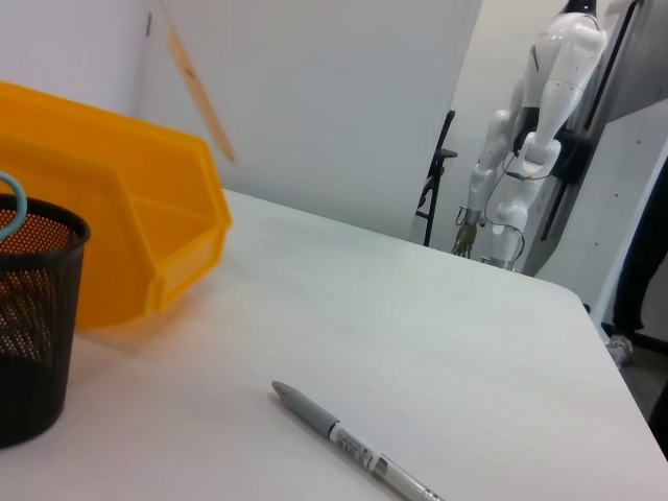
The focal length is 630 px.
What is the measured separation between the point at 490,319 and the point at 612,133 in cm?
151.3

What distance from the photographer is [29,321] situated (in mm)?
296

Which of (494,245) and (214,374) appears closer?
(214,374)

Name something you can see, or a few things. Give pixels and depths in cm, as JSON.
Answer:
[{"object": "pen holder", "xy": [31, 325], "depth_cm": 29.7}]

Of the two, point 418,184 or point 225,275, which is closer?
point 225,275

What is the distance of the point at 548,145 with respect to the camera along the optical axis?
1.804 m

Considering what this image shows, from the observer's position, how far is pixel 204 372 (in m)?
0.419

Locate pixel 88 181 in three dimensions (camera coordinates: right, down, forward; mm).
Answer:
(-145, -44, 387)

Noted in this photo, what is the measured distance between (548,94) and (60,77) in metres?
1.472

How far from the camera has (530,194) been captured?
1.860 meters

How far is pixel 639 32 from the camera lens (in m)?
1.816

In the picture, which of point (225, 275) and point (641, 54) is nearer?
point (225, 275)

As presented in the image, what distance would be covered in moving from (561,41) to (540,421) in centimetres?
161.8

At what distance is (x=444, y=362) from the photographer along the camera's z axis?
1.696ft

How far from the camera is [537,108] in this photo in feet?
6.289

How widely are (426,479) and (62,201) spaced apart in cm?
27.7

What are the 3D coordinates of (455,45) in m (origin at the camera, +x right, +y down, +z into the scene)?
(0.158, -0.257, 0.790)

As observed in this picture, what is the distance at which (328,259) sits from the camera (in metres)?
0.682
